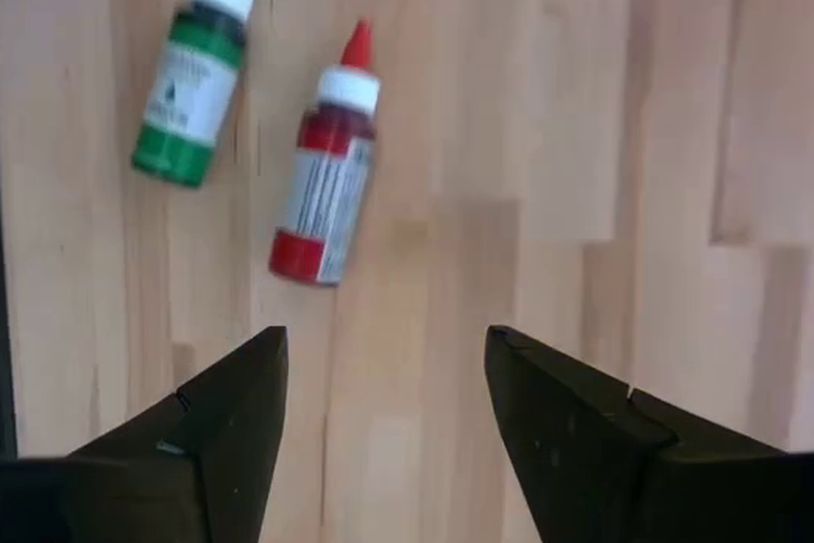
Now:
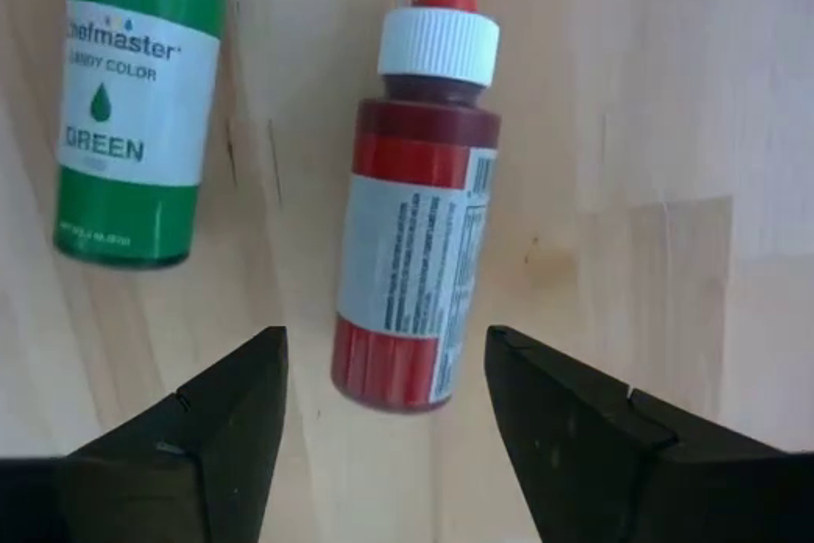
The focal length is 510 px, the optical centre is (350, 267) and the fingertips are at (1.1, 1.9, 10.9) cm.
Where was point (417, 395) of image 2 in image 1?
[309, 271]
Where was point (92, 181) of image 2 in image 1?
[159, 130]
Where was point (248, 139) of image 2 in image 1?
[247, 133]
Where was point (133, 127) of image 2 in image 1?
[184, 106]
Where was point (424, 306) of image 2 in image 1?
[318, 222]
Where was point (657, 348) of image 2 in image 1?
[475, 291]
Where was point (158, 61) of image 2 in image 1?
[203, 77]
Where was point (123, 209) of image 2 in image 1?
[171, 148]
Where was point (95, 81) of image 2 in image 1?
[170, 79]
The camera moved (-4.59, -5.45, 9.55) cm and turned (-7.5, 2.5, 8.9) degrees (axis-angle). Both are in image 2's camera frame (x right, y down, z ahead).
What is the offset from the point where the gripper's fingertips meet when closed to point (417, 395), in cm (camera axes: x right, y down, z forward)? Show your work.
Match in image 1: (309, 271)
Lens distortion: small
Without the rotation = (309, 271) rotated by (7.5, -2.5, -8.9) degrees = (282, 212)
Parallax in y = 212 − 395 = -183 px
Pixels from centre = 212 − 267 = -55 px
Depth = (focal length × move down − pixels from centre × move ahead) ÷ parallax = (510 × (-5.45) − (-55) × 9.55) ÷ (-183) = (-2779.5 − (-525.25)) ÷ (-183) = -2254.25 ÷ (-183) = 12.3 cm
Right of the camera = (x − centre x) × depth ÷ focal length = (417 − 350) × 12.3 ÷ 510 = 1.6 cm
Down from the camera = (y − centre y) × depth ÷ focal length = (395 − 267) × 12.3 ÷ 510 = 3.1 cm
From the fingertips = (right, down, depth) − fingertips = (1.6, 3.1, 12.3) − (1.1, 1.9, 10.9) = (0.5, 1.2, 1.4) cm
Between the fingers? maybe
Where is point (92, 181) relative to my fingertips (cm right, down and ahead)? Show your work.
Match in image 1: (159, 130)
Lens distortion: small
Without the rotation = (159, 130) rotated by (7.5, -2.5, -8.9) degrees = (99, 88)
Parallax in y = 88 − 181 = -93 px
Pixels from centre = 88 − 267 = -179 px
Depth = (focal length × move down − pixels from centre × move ahead) ÷ parallax = (510 × (-5.45) − (-179) × 9.55) ÷ (-93) = (-2779.5 − (-1709.45)) ÷ (-93) = -1070.05 ÷ (-93) = 11.5 cm
Right of the camera = (x − centre x) × depth ÷ focal length = (92 − 350) × 11.5 ÷ 510 = -5.8 cm
Down from the camera = (y − centre y) × depth ÷ focal length = (181 − 267) × 11.5 ÷ 510 = -1.9 cm
From the fingertips = (right, down, depth) − fingertips = (-5.8, -1.9, 11.5) − (1.1, 1.9, 10.9) = (-6.9, -3.8, 0.6) cm
Between the fingers? no
